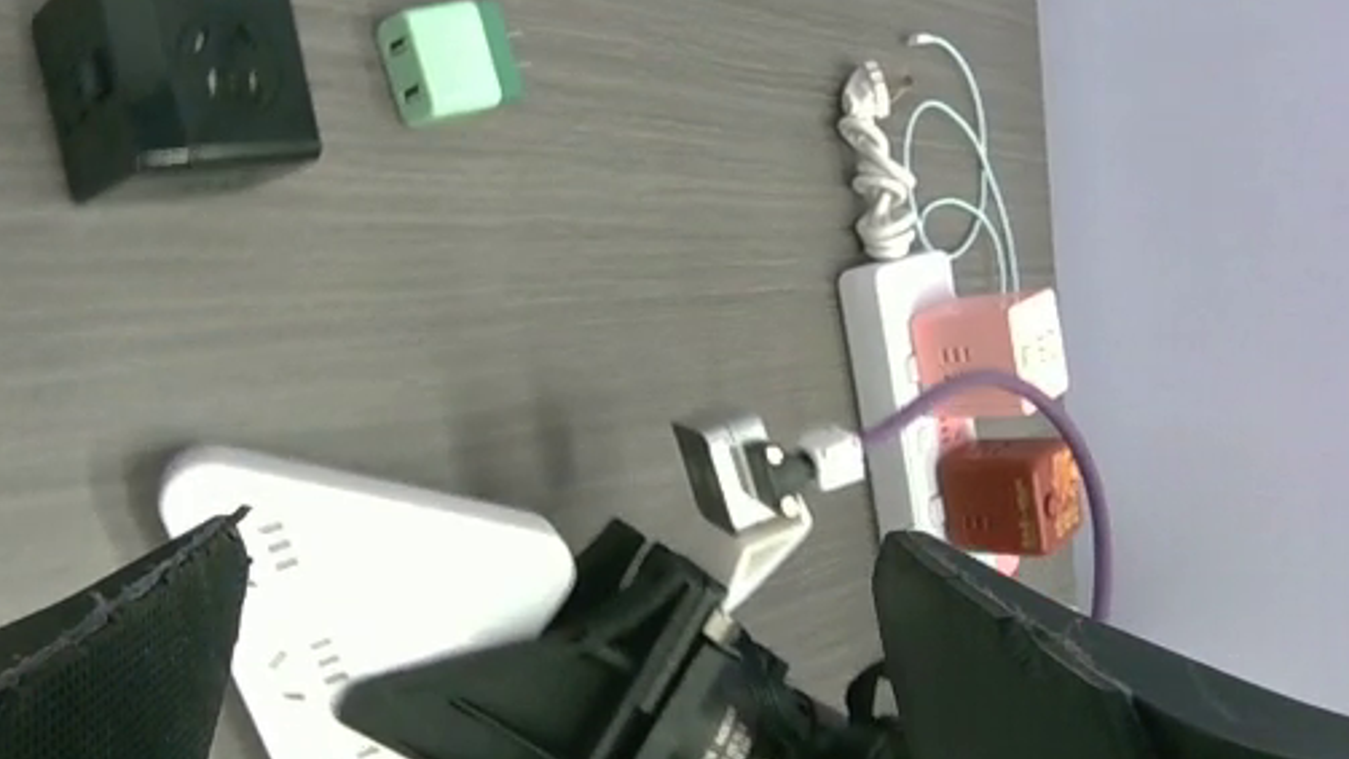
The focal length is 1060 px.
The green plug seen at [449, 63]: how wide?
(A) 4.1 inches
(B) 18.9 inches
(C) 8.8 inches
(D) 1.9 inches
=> D
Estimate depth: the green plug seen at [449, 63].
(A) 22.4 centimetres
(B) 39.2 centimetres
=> B
